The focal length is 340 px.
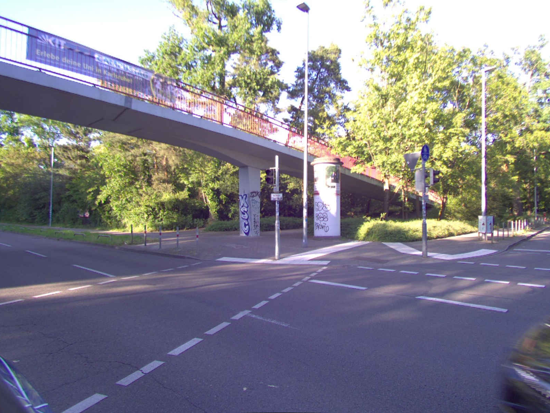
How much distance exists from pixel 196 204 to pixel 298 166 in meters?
11.0

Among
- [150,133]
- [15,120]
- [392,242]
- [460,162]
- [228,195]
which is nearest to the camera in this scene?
[150,133]

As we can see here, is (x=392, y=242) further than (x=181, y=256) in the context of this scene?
Yes

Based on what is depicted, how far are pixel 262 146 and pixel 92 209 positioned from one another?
19.5 meters

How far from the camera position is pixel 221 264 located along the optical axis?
37.1 ft

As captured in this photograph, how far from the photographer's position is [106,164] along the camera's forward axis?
27.2m

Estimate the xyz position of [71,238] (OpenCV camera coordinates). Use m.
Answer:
(-12.38, 1.90, 21.28)

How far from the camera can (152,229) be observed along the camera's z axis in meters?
26.2

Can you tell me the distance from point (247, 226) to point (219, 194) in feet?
32.3

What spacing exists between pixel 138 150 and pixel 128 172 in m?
2.28

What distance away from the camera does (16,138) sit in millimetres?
60076

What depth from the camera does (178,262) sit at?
11716 mm

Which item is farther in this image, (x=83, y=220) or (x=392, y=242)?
(x=83, y=220)

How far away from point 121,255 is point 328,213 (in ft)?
30.9

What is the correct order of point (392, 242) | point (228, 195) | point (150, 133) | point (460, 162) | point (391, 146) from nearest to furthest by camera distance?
1. point (150, 133)
2. point (392, 242)
3. point (391, 146)
4. point (460, 162)
5. point (228, 195)

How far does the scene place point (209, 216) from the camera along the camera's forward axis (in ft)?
97.0

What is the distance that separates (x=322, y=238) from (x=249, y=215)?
4.59 m

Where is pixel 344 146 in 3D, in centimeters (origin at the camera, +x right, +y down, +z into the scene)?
(433, -366, 2125)

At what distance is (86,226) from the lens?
36.4 m

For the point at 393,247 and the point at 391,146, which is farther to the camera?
the point at 391,146

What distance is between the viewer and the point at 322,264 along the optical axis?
1115 cm

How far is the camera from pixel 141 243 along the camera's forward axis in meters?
17.2

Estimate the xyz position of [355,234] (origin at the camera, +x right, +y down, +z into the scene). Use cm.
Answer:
(421, 144, 1778)
